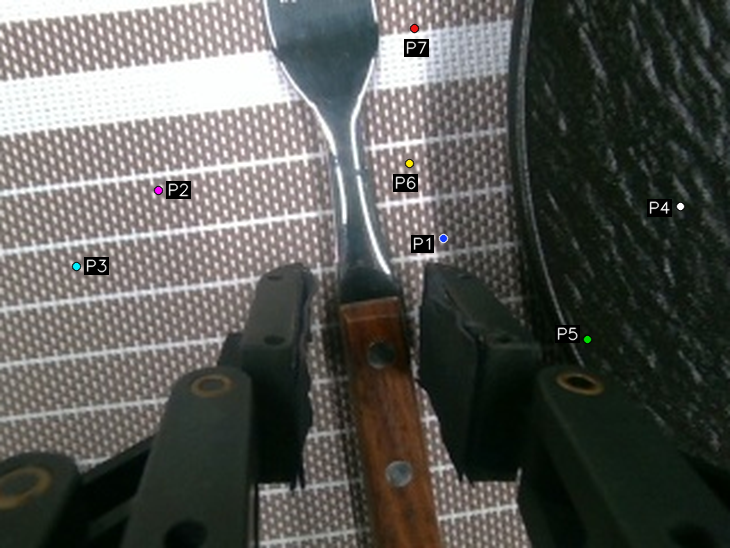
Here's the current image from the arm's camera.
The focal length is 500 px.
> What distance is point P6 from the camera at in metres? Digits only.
0.11
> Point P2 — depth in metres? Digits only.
0.10
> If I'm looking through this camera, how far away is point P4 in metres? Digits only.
0.11
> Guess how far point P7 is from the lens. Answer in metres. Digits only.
0.11
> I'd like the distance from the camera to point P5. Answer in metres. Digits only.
0.10
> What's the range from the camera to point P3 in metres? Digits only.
0.10
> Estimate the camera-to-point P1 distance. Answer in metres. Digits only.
0.12
